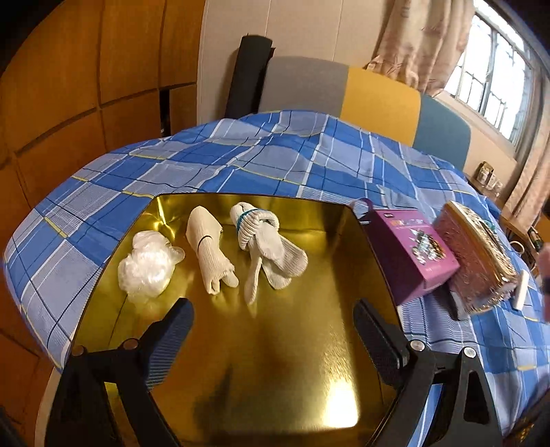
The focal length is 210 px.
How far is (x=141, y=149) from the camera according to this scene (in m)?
0.517

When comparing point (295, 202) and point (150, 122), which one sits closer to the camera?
point (295, 202)

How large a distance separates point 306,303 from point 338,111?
90.0cm

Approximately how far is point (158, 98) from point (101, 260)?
3.183ft

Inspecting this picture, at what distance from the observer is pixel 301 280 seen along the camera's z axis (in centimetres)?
24.0

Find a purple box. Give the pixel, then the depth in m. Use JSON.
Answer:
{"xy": [413, 254], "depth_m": 0.204}

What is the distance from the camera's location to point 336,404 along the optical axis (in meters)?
0.140

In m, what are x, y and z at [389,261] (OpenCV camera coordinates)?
(0.147, 0.027, 0.236)

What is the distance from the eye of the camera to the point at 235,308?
0.205 metres

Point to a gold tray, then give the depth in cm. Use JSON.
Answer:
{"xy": [282, 361], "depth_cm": 17.0}

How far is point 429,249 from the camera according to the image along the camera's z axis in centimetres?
21.5

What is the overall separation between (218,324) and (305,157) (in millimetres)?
448

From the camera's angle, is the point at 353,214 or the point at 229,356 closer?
the point at 229,356

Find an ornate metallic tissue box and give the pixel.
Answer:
(478, 261)

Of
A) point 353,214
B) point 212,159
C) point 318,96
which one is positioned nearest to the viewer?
point 353,214

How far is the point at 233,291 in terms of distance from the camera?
21.9cm

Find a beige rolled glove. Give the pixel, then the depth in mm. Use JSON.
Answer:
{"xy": [210, 254], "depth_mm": 195}

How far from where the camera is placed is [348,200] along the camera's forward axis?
37.5 centimetres

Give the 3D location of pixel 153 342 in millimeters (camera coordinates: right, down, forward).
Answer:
(-48, 41, 68)

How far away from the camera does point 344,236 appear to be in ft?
0.912

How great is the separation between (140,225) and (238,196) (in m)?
0.135

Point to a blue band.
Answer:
(244, 213)
